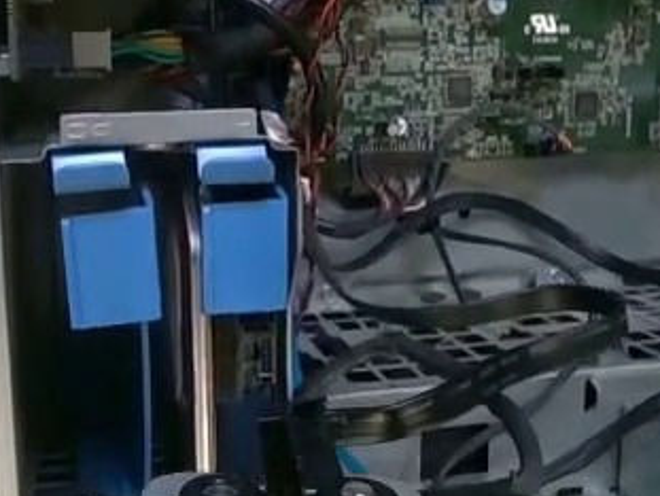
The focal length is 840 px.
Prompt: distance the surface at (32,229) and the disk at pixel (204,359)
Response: Straight line: 51 mm.

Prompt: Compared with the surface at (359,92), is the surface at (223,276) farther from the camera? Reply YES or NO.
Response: NO

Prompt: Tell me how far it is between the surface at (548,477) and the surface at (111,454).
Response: Straight line: 141 mm.

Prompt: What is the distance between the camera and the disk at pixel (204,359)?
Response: About 201 mm.

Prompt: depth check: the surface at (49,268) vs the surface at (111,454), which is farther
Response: The surface at (111,454) is further away.

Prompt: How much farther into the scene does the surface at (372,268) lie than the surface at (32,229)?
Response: Roughly 186 mm farther from the camera.

